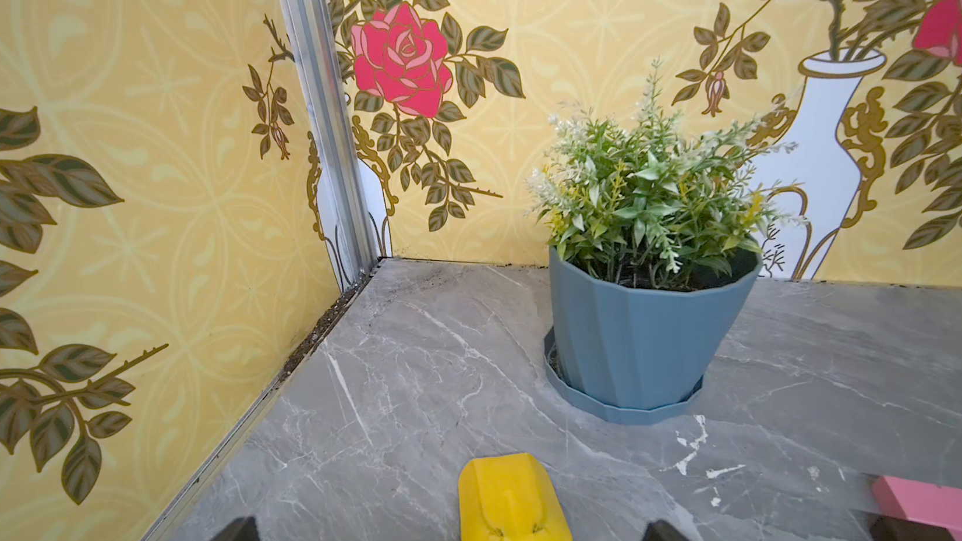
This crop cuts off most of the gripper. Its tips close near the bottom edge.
**Question:** Left or right of the gripper: the yellow toy scoop located at (515, 526)?
**Answer:** Right

**Question:** How much further along its pointing direction must the tool tip go to reach the level of the yellow toy scoop located at (515, 526)?
**Answer:** 3.6 inches

